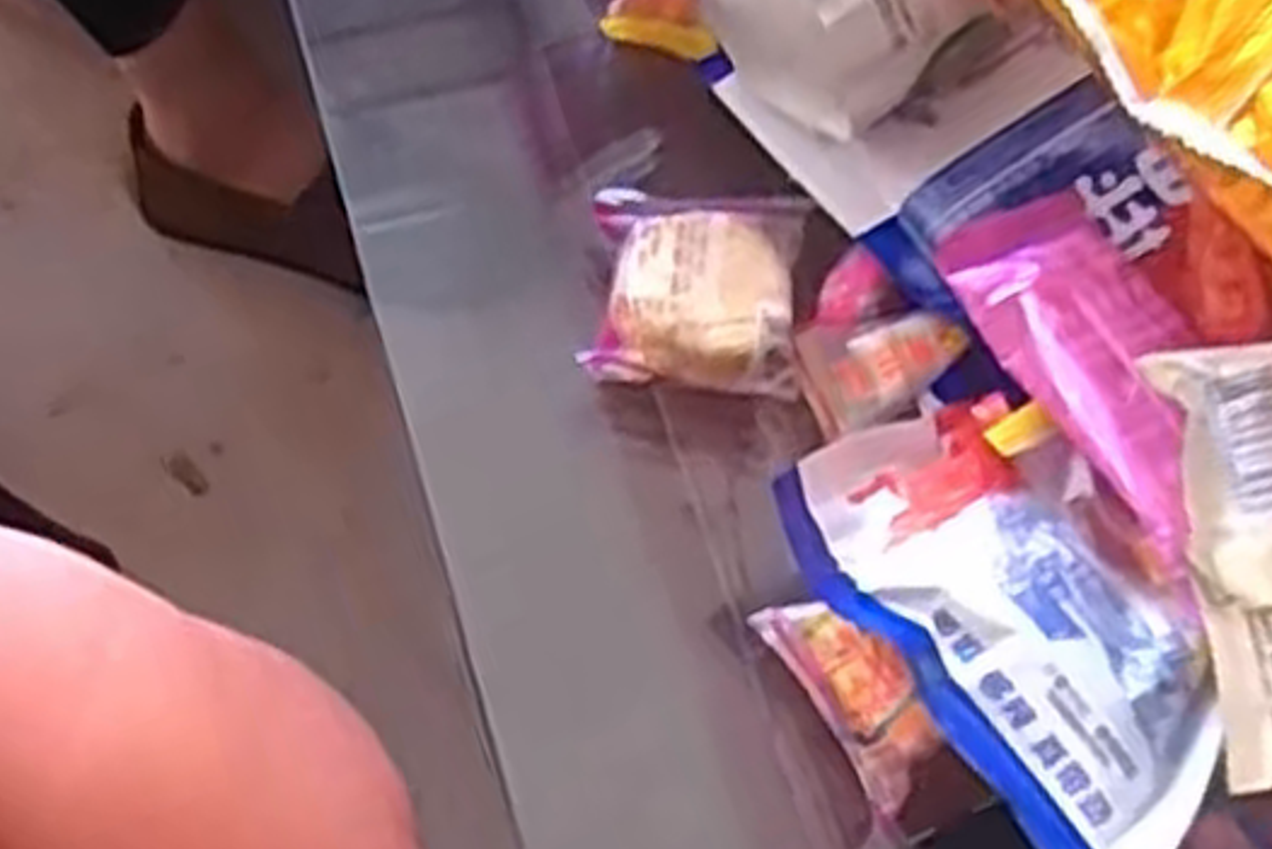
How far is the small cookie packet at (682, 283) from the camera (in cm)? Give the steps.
Opposite edges: (584, 358), (797, 357)
Real span ≈ 5.2 cm
Apparent span = √((797 − 584)² + (358 − 357)²) = 213 px
Focal length ≈ 1650 px
Distance = focal length × real span ÷ apparent span = 1650 × 5.2 ÷ 213 = 40.3 cm
